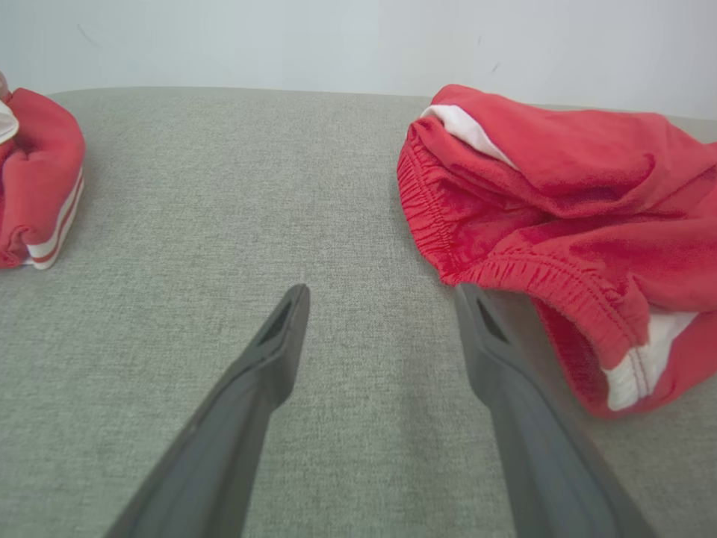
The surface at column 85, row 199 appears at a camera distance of 22.5 cm.
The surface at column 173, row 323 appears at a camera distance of 16.5 cm.
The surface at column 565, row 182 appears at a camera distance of 14.6 cm.
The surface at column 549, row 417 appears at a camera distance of 6.4 cm.
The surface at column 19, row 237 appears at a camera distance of 17.0 cm.
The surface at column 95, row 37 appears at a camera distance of 54.3 cm.
